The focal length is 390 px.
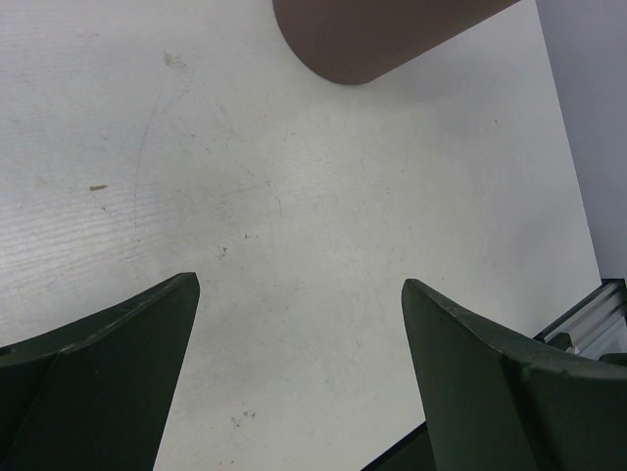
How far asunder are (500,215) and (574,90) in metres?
0.33

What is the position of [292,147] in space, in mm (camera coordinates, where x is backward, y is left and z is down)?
(-389, 19, -93)

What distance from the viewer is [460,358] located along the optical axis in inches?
3.65

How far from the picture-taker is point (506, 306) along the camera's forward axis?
1.775 ft

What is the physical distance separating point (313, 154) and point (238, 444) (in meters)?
0.28

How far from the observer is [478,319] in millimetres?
99

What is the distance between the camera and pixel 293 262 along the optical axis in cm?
38.2

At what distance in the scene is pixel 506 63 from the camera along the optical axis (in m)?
0.58

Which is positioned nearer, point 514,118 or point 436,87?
point 436,87

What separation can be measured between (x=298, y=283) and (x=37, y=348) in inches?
12.21

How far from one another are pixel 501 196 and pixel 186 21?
1.499 ft

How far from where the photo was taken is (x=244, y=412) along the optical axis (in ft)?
1.14

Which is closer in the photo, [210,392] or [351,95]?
[210,392]

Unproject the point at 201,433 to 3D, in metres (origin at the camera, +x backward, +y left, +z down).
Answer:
(-0.329, 0.095, 0.166)

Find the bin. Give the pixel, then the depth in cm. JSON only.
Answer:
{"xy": [372, 39], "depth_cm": 33.3}

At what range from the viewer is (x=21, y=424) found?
6.1 centimetres

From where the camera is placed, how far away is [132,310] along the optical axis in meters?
0.10

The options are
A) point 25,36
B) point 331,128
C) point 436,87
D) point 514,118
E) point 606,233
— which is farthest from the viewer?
point 606,233
